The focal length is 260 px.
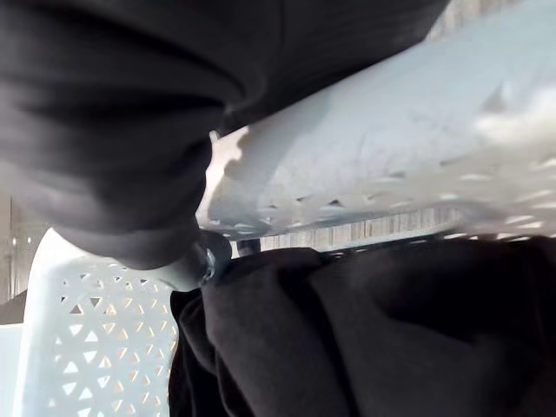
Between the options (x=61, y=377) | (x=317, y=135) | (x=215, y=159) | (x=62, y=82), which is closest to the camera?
(x=62, y=82)

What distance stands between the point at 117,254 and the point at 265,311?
0.05 m

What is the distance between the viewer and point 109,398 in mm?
149

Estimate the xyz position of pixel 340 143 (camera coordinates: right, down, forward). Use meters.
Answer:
(0.018, -0.019, 0.066)

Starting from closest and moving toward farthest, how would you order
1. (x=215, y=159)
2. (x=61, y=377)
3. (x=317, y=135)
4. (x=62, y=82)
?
(x=62, y=82) → (x=317, y=135) → (x=215, y=159) → (x=61, y=377)

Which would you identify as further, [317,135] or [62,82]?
[317,135]

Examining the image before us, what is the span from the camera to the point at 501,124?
50mm

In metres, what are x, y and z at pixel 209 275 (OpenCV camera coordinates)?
(-0.023, 0.022, 0.100)

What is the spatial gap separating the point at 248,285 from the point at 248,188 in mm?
38

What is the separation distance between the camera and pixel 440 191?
6.7 centimetres

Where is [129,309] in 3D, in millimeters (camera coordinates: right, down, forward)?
(-86, 55, 161)

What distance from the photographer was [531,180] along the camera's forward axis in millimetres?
59

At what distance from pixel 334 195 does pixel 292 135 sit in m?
0.02

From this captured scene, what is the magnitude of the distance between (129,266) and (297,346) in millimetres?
62

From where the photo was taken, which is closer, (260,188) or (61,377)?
(260,188)

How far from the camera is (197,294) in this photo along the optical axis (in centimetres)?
14.2

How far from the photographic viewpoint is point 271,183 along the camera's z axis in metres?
0.08

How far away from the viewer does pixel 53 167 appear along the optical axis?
4.5 cm

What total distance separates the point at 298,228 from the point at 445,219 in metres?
0.05

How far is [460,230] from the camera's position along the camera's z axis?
0.317 ft

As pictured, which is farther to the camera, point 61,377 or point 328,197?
point 61,377

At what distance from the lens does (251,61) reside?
4.9cm

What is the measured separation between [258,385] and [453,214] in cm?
8.5
